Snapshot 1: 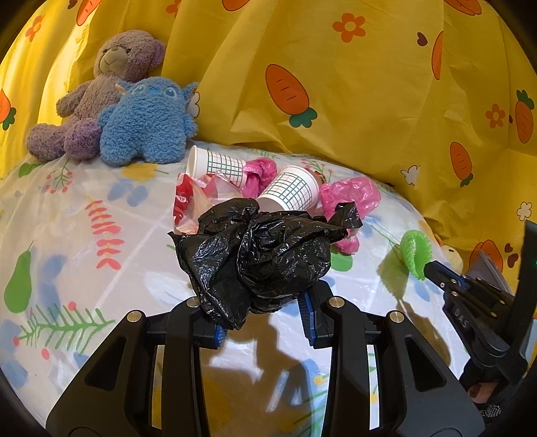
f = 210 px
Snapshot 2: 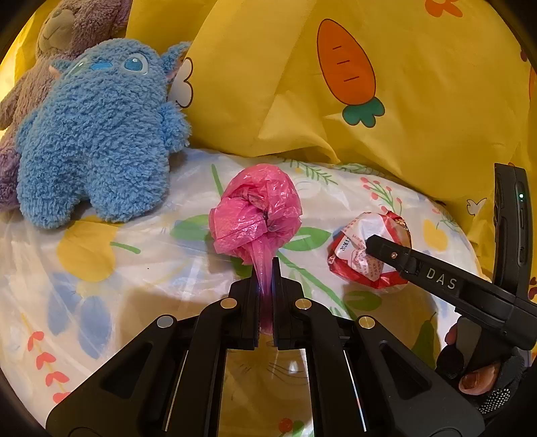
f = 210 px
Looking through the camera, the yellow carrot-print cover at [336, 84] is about 219 mm away.
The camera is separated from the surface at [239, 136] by 188 mm.
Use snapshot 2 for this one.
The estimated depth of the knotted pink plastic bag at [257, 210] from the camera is 103 mm.
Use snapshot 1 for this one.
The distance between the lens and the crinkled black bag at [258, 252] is 85 mm.
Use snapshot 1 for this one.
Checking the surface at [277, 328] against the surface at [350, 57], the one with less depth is the surface at [277, 328].
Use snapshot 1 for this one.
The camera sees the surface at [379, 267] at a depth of 247 mm.
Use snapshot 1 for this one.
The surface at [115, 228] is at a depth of 188 mm.
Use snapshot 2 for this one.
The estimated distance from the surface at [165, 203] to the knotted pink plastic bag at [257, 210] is 105 mm.
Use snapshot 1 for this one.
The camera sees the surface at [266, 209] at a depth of 235 mm.
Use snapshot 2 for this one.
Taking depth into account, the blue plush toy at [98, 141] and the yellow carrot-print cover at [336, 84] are 272 mm apart.
